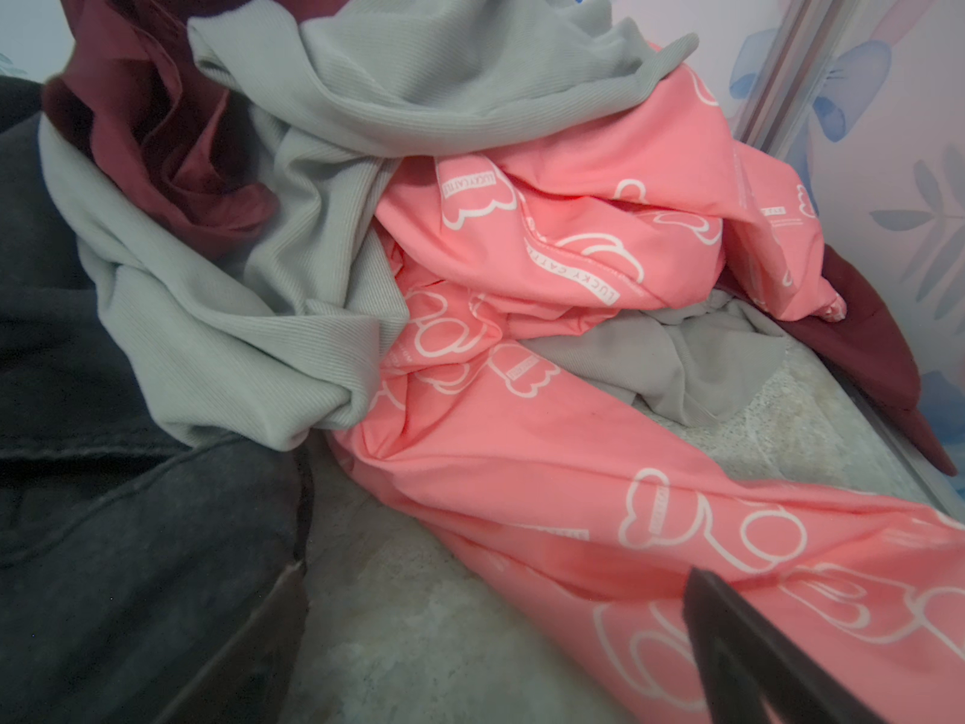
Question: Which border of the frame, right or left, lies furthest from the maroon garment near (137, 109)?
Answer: right

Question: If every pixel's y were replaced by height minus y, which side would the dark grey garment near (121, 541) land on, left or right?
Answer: left

